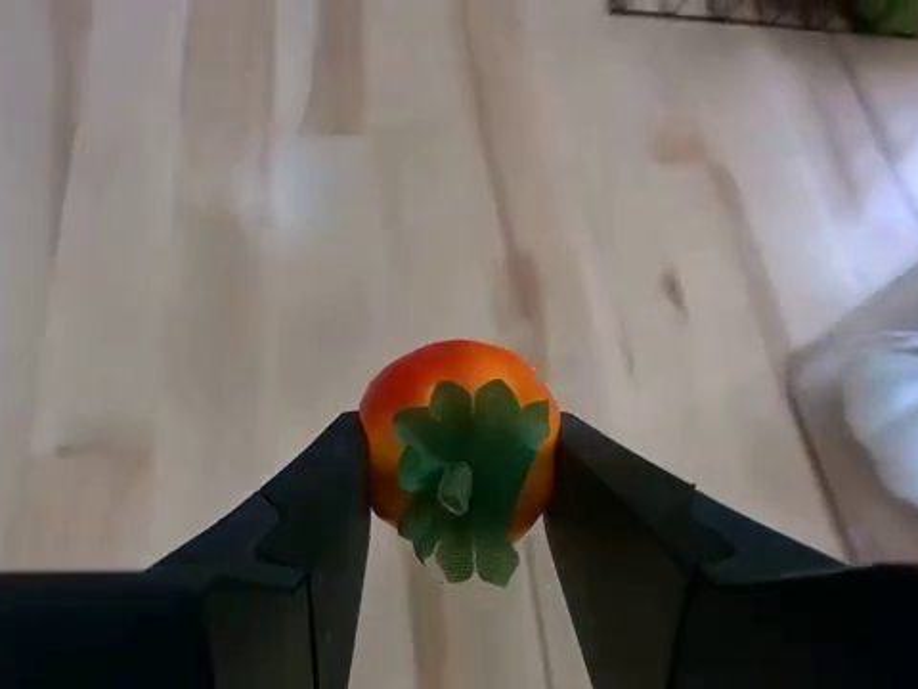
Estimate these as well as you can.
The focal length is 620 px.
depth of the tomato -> 90mm
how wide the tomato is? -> 27mm
